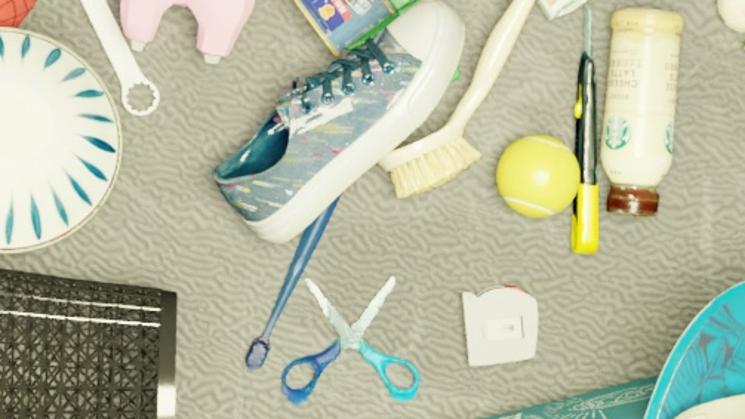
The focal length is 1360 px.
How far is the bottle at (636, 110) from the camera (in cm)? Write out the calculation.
Endpoints: (648, 8), (632, 215)
Actual size ≈ 16.4 cm
Apparent size = √((648 − 632)² + (215 − 8)²) = 208 px
Depth = focal length × actual size / apparent size = 1360 × 16.4 / 208 = 107.2 cm
